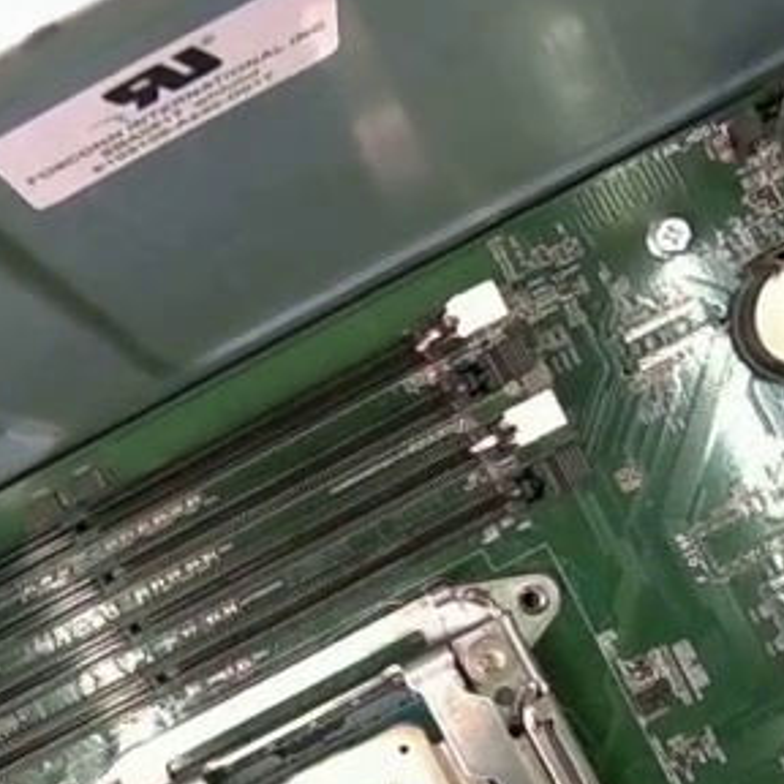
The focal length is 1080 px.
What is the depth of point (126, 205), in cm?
10.4
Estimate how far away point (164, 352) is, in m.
0.169
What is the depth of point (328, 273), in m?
0.177
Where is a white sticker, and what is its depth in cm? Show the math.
Location: (273, 36)
Edges: (5, 182), (336, 3)
Span in pixels = sqrt((336 - 5)**2 + (182 - 3)**2) = 376 px
True span ~ 3.0 cm
Depth = focal length * true span / span in pixels = 1080 * 3.0 / 376 = 8.6 cm
